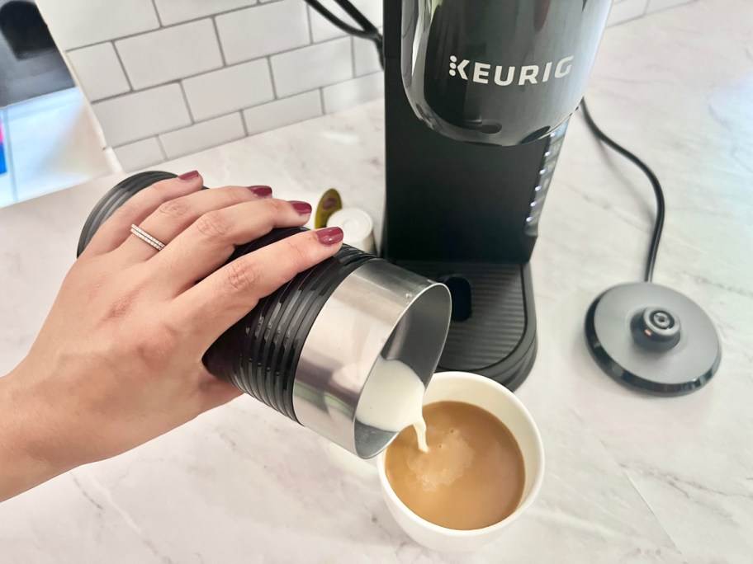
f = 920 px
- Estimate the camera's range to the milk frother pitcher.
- 44 cm
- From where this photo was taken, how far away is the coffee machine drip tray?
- 58 cm
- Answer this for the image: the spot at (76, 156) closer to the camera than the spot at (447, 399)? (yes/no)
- no
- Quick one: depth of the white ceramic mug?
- 52 cm
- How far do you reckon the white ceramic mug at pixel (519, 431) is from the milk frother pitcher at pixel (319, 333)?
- 15 cm
